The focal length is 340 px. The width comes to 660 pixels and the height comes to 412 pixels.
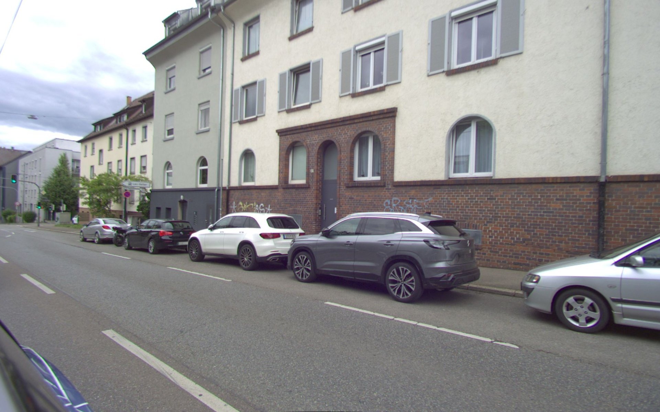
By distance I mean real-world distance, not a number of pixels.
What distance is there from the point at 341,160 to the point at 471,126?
4597 millimetres

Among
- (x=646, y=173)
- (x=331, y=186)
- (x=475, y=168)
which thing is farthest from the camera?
(x=331, y=186)

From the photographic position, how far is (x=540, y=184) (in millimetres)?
8470

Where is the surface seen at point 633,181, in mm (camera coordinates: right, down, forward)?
(6628, -494, 7357)

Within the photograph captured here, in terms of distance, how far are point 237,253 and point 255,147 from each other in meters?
7.55

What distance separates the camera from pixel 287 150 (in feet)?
48.3

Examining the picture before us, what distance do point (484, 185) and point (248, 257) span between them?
6815 millimetres

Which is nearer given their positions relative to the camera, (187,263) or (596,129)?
(596,129)

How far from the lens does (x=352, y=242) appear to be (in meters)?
6.93

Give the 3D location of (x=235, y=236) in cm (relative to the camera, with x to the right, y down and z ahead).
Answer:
(-261, 90, 1008)

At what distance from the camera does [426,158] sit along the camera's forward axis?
10.6 metres

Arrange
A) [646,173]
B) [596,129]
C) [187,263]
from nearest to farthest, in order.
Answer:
[646,173] < [596,129] < [187,263]

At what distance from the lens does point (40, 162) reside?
206ft

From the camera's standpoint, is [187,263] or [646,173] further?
[187,263]

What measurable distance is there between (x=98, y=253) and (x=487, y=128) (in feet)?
49.1

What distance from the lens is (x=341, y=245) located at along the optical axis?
7215mm

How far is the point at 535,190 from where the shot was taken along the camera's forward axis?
28.1 ft

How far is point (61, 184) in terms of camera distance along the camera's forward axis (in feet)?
190

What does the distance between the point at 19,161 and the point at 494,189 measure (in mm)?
102338

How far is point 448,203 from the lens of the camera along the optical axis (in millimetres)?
9967

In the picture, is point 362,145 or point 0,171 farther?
point 0,171

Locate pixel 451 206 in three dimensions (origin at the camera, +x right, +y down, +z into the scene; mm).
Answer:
(3672, 52, 9971)

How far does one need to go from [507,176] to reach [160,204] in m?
21.2
